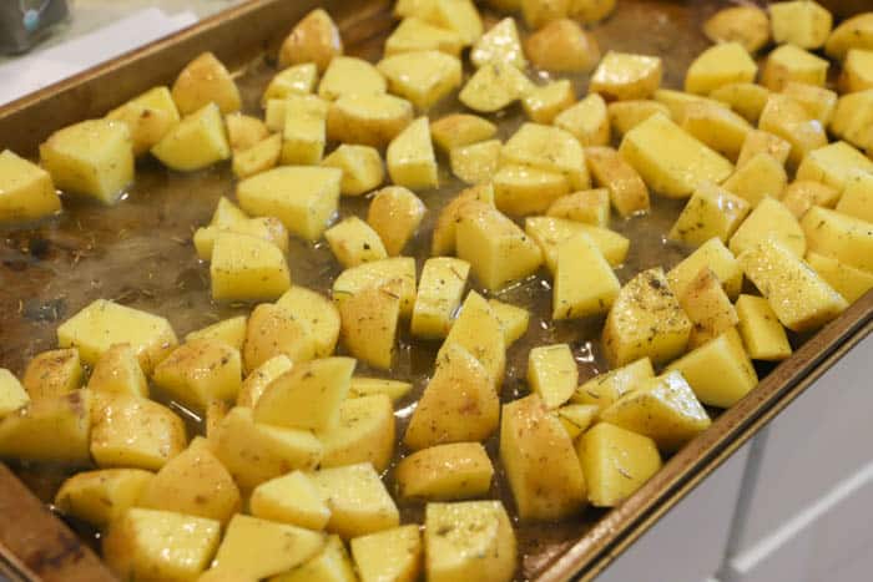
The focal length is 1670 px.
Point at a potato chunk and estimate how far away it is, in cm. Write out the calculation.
Pixel: (90, 158)
Edge pixels: (40, 152), (132, 165)
Size in the image = √((132 - 40)² + (165 - 152)²) = 93 px
Real size ≈ 3.6 cm
Distance = focal length × real size / size in the image = 1670 × 3.6 / 93 = 64.6 cm
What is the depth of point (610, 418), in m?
0.555
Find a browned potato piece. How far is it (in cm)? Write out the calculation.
Pixel: (563, 47)
Edge pixels: (525, 44), (599, 51)
Size in the image = √((599 - 525)² + (51 - 44)²) = 74 px
Real size ≈ 3.2 cm
Distance = focal length × real size / size in the image = 1670 × 3.2 / 74 = 72.2 cm
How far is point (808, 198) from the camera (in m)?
0.644
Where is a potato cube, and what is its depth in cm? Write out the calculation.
Pixel: (534, 457)
Edge pixels: (518, 400), (559, 517)
Size in the image = √((559 - 518)² + (517 - 400)²) = 124 px
Real size ≈ 4.0 cm
Distance = focal length × real size / size in the image = 1670 × 4.0 / 124 = 53.9 cm
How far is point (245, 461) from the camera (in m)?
0.528
